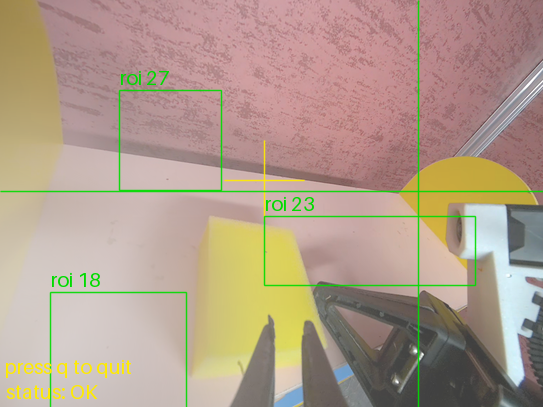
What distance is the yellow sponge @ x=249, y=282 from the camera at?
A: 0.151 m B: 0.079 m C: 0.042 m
A: 0.151 m
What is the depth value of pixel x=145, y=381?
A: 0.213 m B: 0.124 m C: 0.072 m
B: 0.124 m
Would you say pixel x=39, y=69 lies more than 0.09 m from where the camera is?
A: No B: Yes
B: Yes
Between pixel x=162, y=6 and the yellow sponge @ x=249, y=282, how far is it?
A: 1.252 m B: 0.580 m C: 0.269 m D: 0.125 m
C: 0.269 m
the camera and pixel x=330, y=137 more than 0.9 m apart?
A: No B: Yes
A: No
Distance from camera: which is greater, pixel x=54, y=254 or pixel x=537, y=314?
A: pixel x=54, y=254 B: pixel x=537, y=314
A: pixel x=54, y=254
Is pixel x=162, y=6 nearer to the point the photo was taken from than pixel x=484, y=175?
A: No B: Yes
B: Yes
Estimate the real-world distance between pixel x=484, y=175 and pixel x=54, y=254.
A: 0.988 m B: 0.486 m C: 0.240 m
B: 0.486 m
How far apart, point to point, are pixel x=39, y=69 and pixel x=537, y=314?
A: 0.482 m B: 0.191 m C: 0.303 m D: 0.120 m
C: 0.303 m
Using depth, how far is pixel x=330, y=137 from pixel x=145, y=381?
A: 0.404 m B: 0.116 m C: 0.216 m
A: 0.404 m
